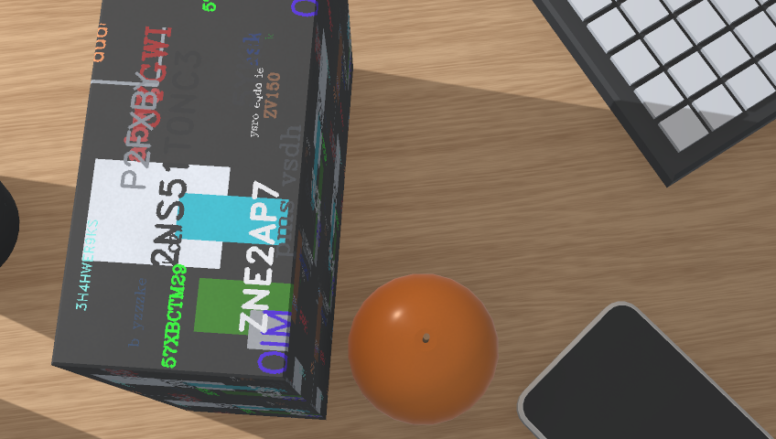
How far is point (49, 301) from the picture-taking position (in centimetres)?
47.5

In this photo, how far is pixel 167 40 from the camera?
0.29m

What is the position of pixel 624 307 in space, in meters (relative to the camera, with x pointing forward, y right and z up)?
(0.466, 0.105, -0.039)

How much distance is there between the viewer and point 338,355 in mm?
469

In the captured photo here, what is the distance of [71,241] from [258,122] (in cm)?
5.9

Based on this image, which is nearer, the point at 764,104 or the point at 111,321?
the point at 111,321

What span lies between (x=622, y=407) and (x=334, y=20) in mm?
214

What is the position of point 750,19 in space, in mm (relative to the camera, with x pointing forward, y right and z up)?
(490, 169, 93)

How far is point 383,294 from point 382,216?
0.213 feet

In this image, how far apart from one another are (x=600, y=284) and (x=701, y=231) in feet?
0.17

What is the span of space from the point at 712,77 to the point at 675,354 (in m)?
0.13

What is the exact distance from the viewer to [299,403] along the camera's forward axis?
0.36 m

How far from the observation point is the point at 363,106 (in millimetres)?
497

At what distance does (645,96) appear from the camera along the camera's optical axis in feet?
1.58

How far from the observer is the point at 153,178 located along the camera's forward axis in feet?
0.93

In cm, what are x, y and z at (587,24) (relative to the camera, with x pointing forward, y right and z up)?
(49.2, 9.3, 9.1)

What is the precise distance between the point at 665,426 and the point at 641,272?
0.07m

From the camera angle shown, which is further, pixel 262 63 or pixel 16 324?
pixel 16 324

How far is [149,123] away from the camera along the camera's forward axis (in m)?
0.29

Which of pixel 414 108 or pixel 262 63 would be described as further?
pixel 414 108

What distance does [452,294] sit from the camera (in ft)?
1.40
